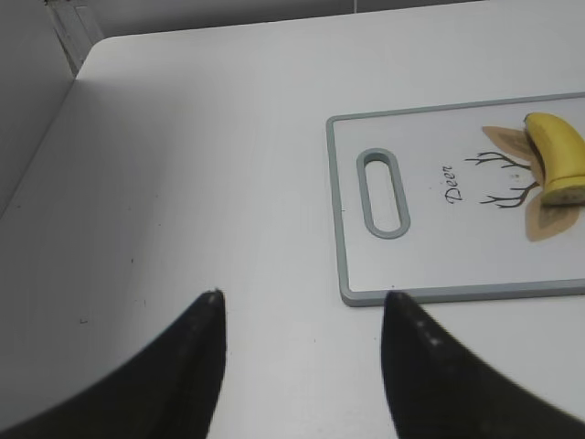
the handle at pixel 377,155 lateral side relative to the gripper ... right
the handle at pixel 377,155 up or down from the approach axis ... down
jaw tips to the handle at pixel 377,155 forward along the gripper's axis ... 339 millimeters
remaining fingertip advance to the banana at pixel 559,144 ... 295 millimeters
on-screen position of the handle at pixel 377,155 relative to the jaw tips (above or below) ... above
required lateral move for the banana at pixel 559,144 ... right
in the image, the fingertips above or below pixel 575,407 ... above
